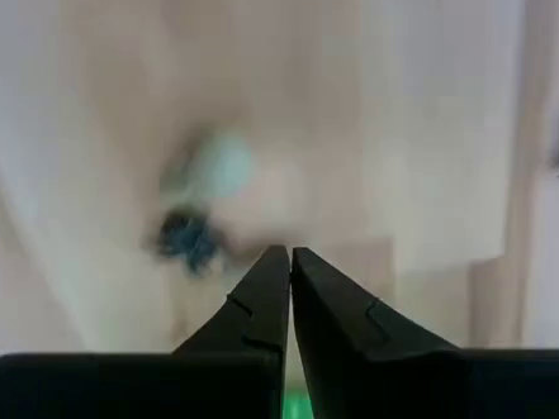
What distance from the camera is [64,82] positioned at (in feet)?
0.404

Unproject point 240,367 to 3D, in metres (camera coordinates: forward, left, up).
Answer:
(0.035, 0.003, -0.013)

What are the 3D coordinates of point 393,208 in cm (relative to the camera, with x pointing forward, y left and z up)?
(15.3, -4.2, 0.1)

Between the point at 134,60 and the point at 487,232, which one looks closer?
the point at 134,60

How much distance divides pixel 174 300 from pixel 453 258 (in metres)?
0.112

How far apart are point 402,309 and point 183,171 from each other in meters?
0.108

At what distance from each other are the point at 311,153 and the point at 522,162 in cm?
7.6

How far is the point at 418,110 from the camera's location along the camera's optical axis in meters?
0.137

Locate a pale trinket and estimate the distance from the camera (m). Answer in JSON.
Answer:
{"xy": [217, 168], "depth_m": 0.123}

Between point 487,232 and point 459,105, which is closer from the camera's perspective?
point 459,105

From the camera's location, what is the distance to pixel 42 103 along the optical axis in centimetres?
12.5

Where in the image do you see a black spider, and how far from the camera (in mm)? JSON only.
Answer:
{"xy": [188, 239], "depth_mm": 148}

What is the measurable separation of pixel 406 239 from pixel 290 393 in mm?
90

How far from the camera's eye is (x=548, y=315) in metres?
0.184

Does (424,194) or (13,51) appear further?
(424,194)

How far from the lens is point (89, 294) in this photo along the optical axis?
0.522ft

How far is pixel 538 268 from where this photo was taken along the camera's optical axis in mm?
171

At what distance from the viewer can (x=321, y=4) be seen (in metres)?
0.120

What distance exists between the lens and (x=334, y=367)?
0.072 metres
